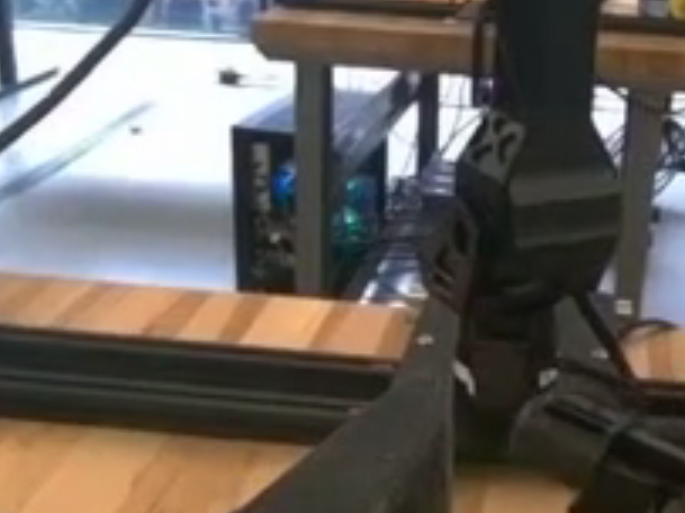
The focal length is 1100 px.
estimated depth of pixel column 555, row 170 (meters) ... 0.51
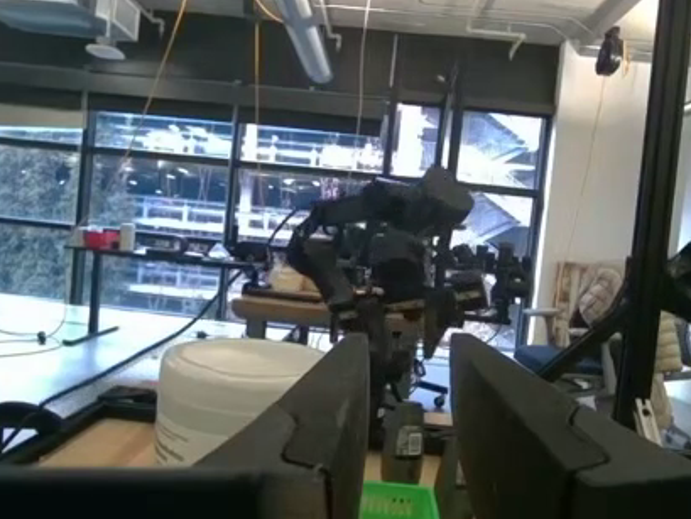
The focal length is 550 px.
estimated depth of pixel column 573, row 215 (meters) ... 4.31
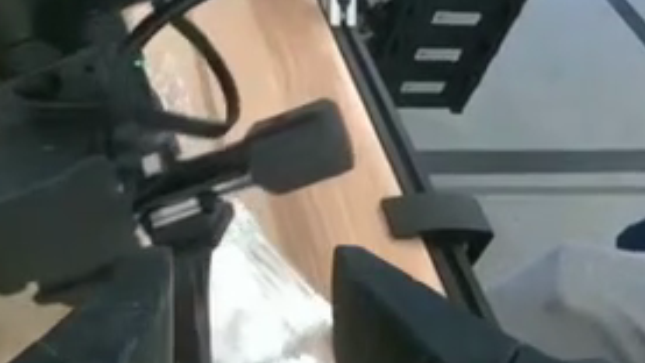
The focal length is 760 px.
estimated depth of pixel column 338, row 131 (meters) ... 0.25
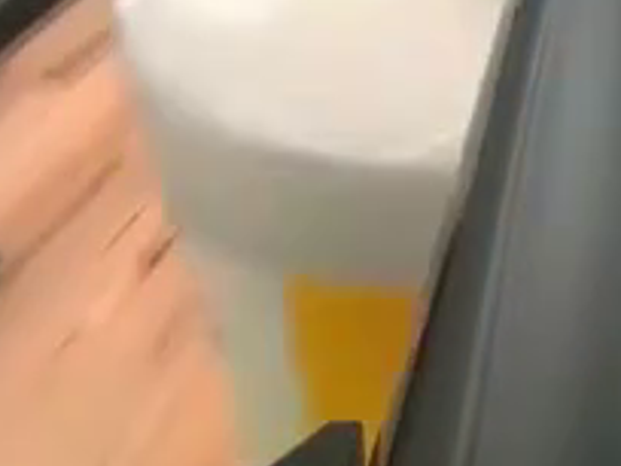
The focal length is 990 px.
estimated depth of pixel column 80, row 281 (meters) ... 0.42
